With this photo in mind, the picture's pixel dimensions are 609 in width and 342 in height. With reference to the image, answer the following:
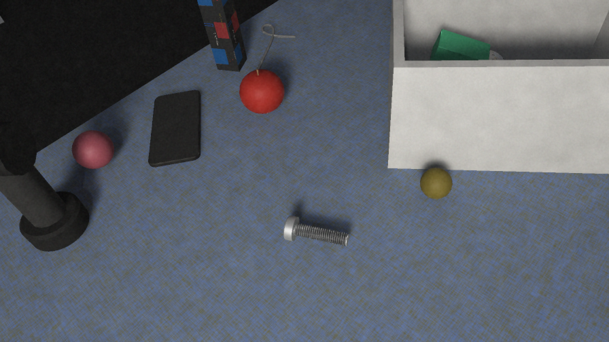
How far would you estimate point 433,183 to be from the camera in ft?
1.857

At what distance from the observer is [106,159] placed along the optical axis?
2.191ft

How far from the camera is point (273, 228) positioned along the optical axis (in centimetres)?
58.8

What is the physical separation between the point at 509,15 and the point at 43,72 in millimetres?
2360

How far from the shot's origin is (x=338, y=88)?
0.755 meters

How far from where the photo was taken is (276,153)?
674 millimetres

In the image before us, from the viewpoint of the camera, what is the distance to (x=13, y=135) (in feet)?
1.626

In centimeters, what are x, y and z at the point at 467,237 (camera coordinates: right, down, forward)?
(19.6, 8.0, 55.2)

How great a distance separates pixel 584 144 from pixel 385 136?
0.251 metres

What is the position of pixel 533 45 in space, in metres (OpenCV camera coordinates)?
(0.336, -0.184, 0.673)

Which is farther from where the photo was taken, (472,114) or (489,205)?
(489,205)

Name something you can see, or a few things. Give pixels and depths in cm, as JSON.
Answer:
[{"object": "bolt", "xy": [312, 232], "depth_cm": 55.5}, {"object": "ball", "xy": [92, 149], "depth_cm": 65.0}]

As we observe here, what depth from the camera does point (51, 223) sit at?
582 millimetres

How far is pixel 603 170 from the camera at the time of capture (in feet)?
1.931

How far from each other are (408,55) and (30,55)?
2.421 meters

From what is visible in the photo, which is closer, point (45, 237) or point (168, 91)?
point (45, 237)

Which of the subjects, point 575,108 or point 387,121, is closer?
point 575,108

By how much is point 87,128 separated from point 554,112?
0.680 metres
